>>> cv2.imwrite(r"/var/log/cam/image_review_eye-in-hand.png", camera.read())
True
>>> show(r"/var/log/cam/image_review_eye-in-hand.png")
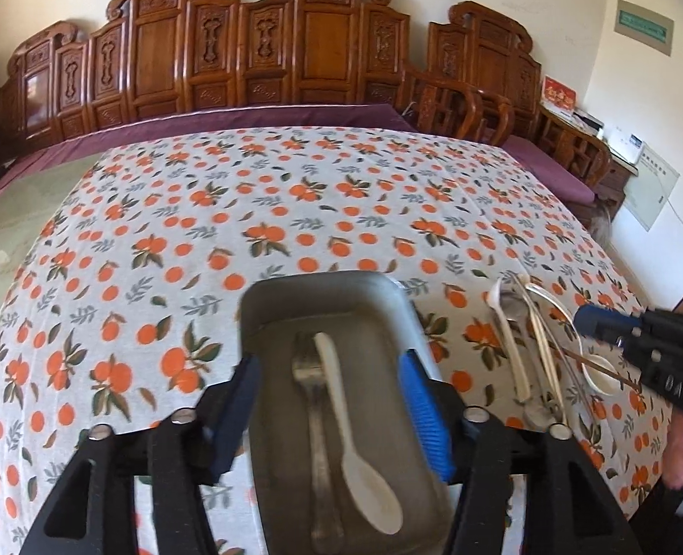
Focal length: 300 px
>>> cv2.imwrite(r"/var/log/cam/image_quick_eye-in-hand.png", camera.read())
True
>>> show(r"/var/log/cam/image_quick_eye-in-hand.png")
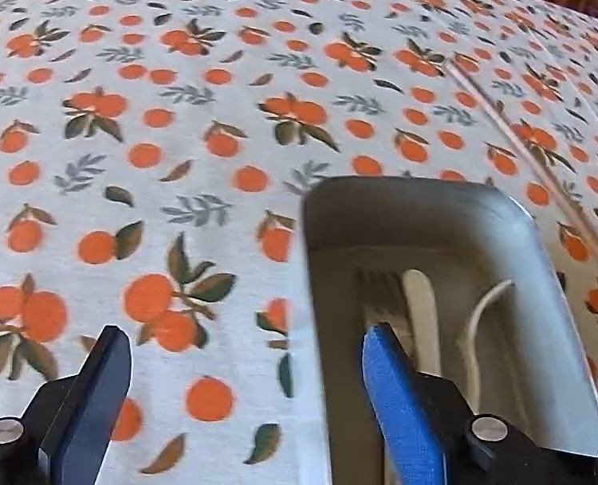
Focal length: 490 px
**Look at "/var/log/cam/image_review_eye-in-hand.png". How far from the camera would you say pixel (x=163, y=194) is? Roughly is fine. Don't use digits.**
Thirty-seven centimetres

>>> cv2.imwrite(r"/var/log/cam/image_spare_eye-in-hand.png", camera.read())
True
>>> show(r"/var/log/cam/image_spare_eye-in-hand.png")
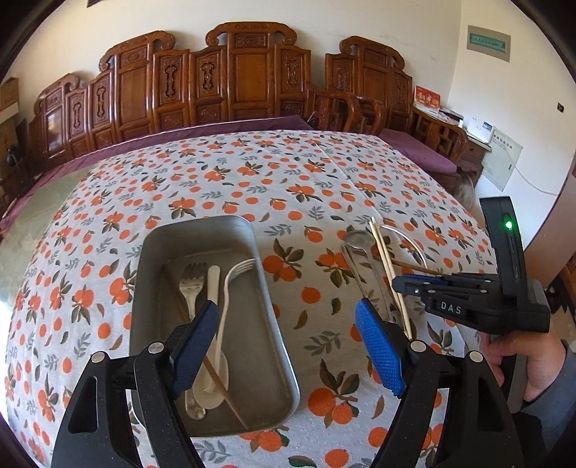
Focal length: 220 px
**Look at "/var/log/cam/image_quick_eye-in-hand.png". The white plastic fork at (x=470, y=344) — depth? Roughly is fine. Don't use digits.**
Twenty-two centimetres

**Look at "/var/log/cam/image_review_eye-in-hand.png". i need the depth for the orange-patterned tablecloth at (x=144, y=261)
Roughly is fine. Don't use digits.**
Twenty-nine centimetres

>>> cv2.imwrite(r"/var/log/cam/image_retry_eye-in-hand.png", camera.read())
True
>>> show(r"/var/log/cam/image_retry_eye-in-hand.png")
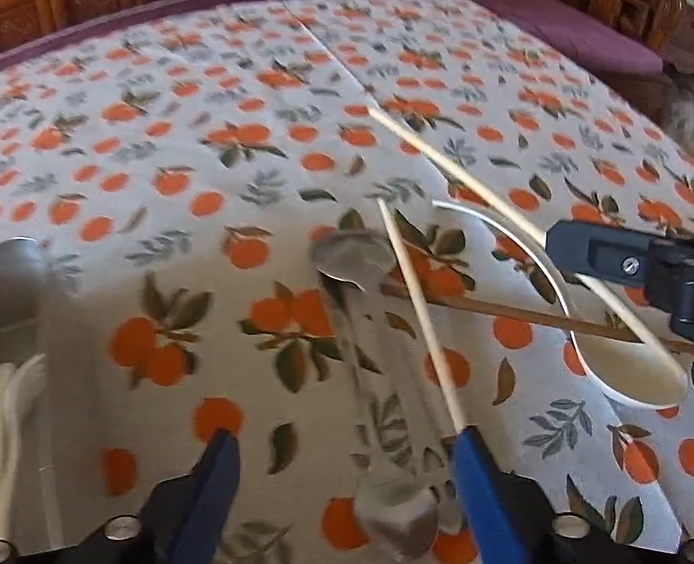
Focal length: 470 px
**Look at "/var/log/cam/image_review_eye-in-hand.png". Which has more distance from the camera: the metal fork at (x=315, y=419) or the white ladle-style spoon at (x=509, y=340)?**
The white ladle-style spoon

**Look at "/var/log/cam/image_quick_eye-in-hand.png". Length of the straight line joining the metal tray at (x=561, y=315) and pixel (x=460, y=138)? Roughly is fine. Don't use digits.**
Nineteen centimetres

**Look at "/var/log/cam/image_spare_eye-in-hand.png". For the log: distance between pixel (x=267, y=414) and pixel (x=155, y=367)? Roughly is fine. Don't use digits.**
Fourteen centimetres

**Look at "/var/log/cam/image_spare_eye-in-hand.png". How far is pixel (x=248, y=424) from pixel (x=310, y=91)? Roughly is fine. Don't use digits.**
One hundred thirty-eight centimetres

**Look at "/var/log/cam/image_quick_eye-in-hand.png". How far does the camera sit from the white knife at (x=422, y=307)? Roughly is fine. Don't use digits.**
Twenty-three centimetres

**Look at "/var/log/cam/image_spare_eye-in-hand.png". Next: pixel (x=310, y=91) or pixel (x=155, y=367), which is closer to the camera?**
Pixel (x=155, y=367)

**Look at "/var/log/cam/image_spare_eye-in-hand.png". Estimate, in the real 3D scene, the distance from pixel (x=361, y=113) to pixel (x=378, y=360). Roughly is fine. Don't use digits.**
One hundred five centimetres

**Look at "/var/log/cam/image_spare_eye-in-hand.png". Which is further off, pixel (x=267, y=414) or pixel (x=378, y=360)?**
Pixel (x=267, y=414)

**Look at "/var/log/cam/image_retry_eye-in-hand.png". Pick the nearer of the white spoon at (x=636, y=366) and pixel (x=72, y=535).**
Pixel (x=72, y=535)

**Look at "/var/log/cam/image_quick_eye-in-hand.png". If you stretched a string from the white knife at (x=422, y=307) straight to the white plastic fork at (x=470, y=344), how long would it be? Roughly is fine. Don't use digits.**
Three centimetres

